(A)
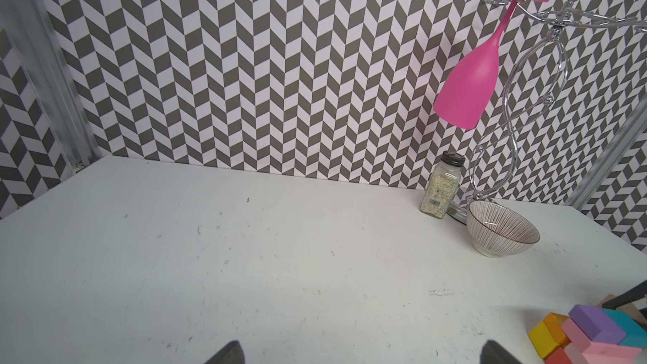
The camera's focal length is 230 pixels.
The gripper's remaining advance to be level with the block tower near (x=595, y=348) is 9.0 centimeters.
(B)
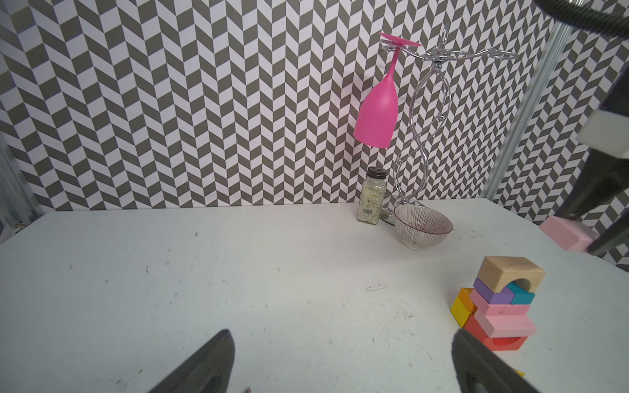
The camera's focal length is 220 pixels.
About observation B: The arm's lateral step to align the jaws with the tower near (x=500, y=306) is 19.5 centimeters to the right.
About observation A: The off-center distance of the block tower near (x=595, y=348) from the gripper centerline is 23.3 centimeters to the right.
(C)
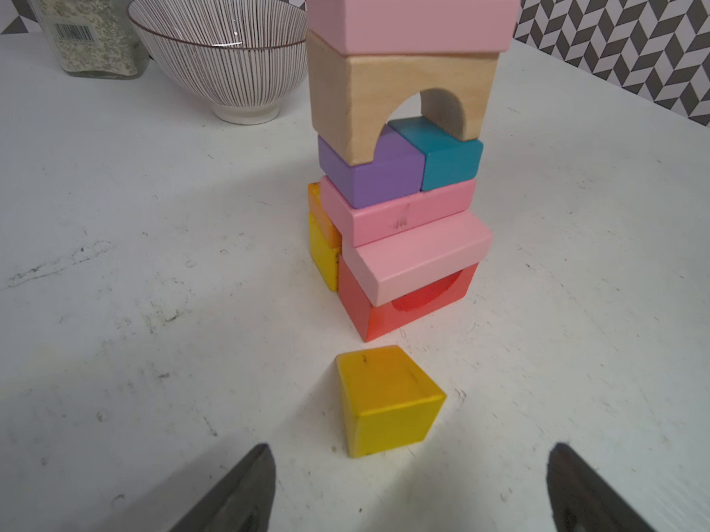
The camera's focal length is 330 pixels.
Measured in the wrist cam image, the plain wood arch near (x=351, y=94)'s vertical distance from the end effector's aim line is 8.6 centimeters up.
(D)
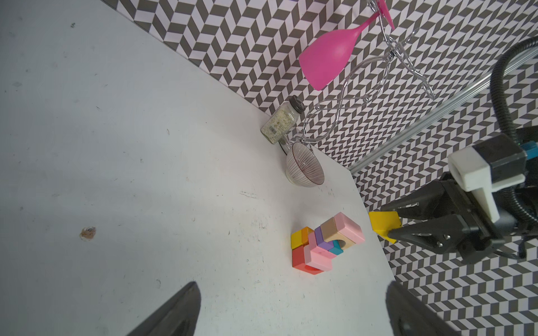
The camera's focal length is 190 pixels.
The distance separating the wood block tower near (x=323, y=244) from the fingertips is 23.7 centimeters.
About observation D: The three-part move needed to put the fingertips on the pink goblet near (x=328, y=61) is 8.4 centimeters to the right, 12.7 centimeters up and 38.5 centimeters forward.
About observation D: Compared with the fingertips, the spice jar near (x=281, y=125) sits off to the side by 1.5 centimeters to the left.
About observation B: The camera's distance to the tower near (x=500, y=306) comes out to 26.5 centimeters.
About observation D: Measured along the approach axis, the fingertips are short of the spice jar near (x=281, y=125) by 41.0 centimeters.
